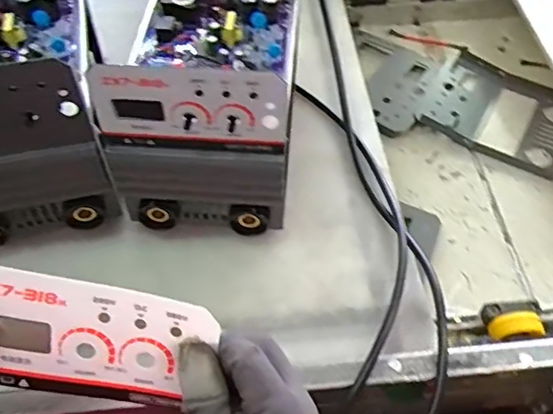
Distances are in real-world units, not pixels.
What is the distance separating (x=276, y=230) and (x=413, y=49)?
0.415 m

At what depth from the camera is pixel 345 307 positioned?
51.2cm

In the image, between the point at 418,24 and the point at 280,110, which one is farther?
the point at 418,24

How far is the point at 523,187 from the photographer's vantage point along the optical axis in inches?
26.71

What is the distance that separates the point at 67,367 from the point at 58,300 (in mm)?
44

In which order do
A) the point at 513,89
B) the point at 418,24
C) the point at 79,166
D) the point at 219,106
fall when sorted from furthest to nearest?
the point at 418,24
the point at 513,89
the point at 79,166
the point at 219,106

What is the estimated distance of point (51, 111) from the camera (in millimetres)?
449

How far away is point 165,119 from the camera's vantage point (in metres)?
0.446

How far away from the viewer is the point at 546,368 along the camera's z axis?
47.5cm

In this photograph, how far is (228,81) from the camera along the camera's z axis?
42.0cm

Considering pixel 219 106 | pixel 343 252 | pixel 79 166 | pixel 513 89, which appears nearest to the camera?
pixel 219 106

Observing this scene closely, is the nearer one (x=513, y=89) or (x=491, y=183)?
(x=491, y=183)

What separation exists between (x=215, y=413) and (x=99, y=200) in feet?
0.917

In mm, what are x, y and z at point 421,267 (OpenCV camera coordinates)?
(136, 57, 537)

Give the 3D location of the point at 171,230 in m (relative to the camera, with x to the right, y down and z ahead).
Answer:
(-0.099, 0.022, 0.544)

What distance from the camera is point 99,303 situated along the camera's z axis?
0.311 m

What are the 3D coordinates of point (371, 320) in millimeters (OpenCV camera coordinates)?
(84, 100, 504)

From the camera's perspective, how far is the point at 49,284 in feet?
1.009

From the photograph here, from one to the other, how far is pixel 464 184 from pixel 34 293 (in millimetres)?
521

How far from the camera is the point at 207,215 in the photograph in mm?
556

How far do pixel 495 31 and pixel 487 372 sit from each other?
1.857 feet

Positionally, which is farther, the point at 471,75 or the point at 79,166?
the point at 471,75

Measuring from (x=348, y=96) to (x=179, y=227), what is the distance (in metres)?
0.247
